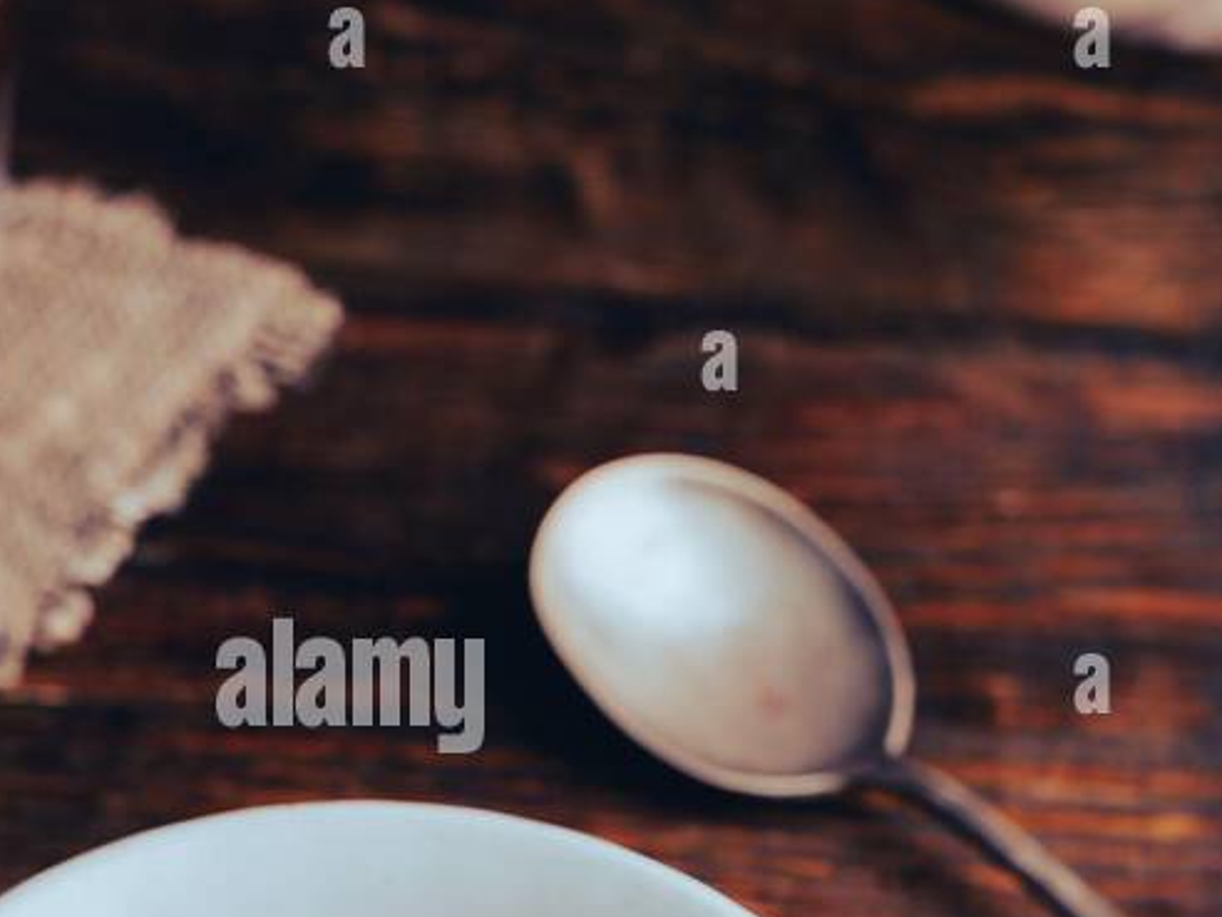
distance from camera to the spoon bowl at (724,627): 62.9 centimetres
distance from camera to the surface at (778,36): 72.9 centimetres
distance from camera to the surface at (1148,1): 71.8 centimetres
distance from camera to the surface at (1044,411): 67.2 centimetres
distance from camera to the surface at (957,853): 61.9 centimetres
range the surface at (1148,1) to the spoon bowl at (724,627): 14.5 centimetres
